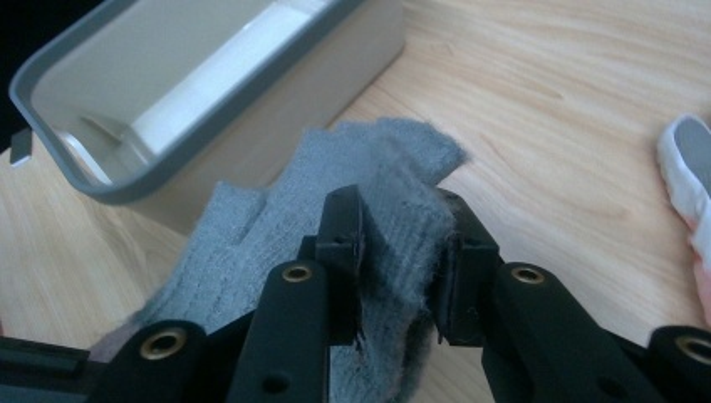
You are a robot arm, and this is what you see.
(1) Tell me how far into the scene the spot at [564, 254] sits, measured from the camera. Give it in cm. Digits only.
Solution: 20.5
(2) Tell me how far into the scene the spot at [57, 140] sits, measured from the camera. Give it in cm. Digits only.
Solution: 23.5
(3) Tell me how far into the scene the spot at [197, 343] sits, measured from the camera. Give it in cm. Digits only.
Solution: 5.9
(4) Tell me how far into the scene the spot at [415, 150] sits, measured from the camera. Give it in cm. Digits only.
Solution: 11.9
